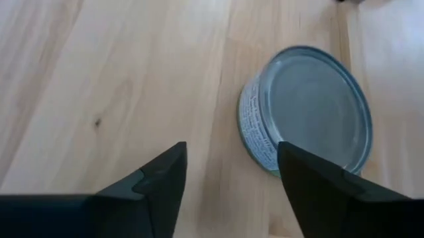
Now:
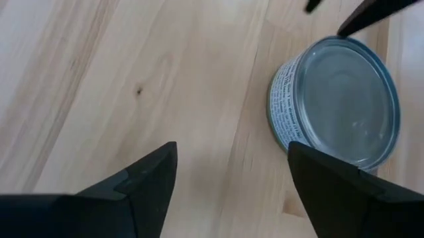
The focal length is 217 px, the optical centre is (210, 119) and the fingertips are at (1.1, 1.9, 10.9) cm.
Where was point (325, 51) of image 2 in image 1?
[288, 61]
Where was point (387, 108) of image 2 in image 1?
[357, 111]
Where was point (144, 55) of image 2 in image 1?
[101, 86]
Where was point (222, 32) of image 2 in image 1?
[184, 55]
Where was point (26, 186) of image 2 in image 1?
out of view
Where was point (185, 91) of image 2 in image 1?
[148, 118]
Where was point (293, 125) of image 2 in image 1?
[264, 140]
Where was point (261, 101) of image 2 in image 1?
[231, 120]
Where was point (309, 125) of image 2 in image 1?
[280, 138]
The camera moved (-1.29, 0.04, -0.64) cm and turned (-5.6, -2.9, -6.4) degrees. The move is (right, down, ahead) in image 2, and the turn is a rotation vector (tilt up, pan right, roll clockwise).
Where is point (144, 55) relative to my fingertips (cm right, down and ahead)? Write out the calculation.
Same point in image 1: (101, 86)
Lens distortion: small
With the camera's turn undone = (101, 86) rotated by (5.6, 2.9, 6.4) degrees = (118, 54)
Parallax in x = 118 - 144 = -26 px
Pixels from centre = 118 - 210 = -92 px
Depth = (focal length · move right - pixels from centre · move ahead) / parallax = (217 · (-1.29) - (-92) · (-0.64)) / (-26) = (-279.93 - 58.88) / (-26) = -338.81 / (-26) = 13.0 cm
Right of the camera = (x - centre x) · depth / focal length = (144 - 210) · 13.0 / 217 = -4.0 cm
Down from the camera = (y - centre y) · depth / focal length = (55 - 119) · 13.0 / 217 = -3.8 cm
Offset = (right, down, depth) - fingertips = (-4.0, -3.8, 13.0) - (1.1, 1.9, 10.9) = (-5.1, -5.7, 2.1) cm
Between the fingers? no
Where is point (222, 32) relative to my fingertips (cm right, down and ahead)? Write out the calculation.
Same point in image 1: (184, 55)
Lens distortion: small
With the camera's turn undone = (184, 55) rotated by (5.6, 2.9, 6.4) degrees = (203, 30)
Parallax in x = 203 - 222 = -19 px
Pixels from centre = 203 - 210 = -7 px
Depth = (focal length · move right - pixels from centre · move ahead) / parallax = (217 · (-1.29) - (-7) · (-0.64)) / (-19) = (-279.93 - 4.48) / (-19) = -284.41 / (-19) = 15.0 cm
Right of the camera = (x - centre x) · depth / focal length = (222 - 210) · 15.0 / 217 = 0.8 cm
Down from the camera = (y - centre y) · depth / focal length = (32 - 119) · 15.0 / 217 = -6.0 cm
Offset = (right, down, depth) - fingertips = (0.8, -6.0, 15.0) - (1.1, 1.9, 10.9) = (-0.3, -7.9, 4.1) cm
Between the fingers? no
